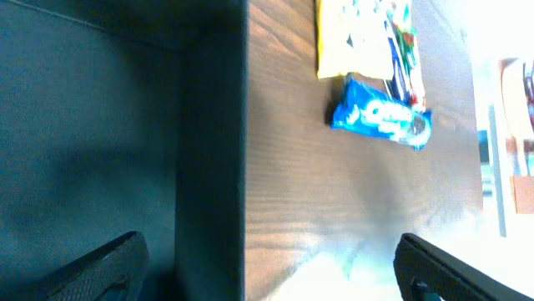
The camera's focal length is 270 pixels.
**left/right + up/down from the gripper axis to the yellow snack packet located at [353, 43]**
86 millimetres right and 50 millimetres up

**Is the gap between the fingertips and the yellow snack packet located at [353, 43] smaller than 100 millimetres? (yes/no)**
no

